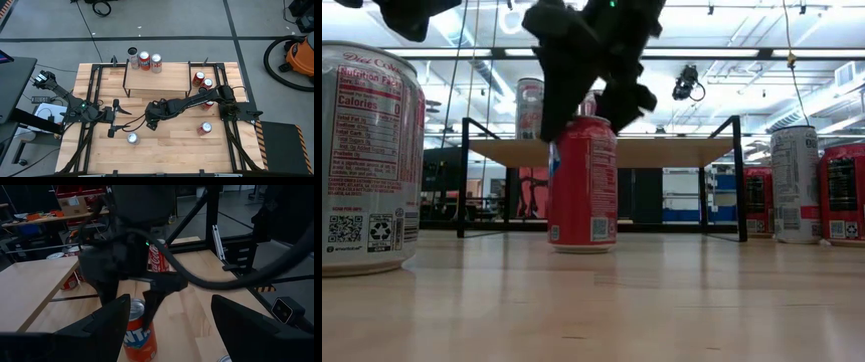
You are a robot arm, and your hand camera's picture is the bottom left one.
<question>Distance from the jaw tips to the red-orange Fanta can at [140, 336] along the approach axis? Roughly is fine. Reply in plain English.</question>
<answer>Measured along the approach axis, the fingertips are short of the red-orange Fanta can at [140, 336] by 0.12 m.</answer>
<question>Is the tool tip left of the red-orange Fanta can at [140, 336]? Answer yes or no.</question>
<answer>No</answer>
